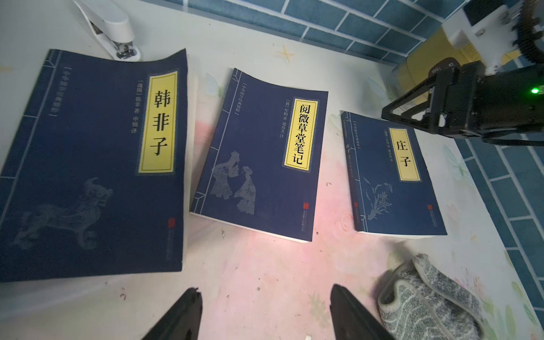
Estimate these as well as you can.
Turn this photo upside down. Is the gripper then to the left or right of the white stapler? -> Left.
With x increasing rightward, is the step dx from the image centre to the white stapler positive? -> No.
